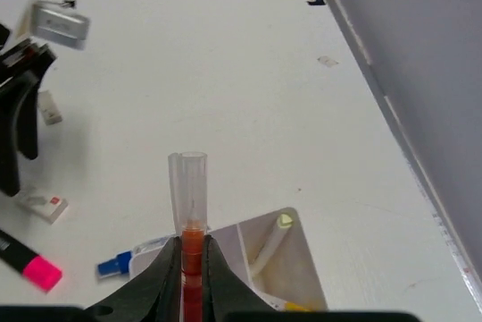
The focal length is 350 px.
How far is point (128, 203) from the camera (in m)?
0.43
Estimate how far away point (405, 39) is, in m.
0.51
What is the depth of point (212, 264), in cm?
11.3
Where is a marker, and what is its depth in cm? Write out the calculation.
Location: (41, 272)
Edges: (13, 267), (26, 247)
Apparent span = √((26 - 13)² + (267 - 247)²) = 24 px
Real span ≈ 2.5 cm
Distance from the camera = focal length × real span / apparent span = 350 × 2.5 / 24 = 36.5 cm
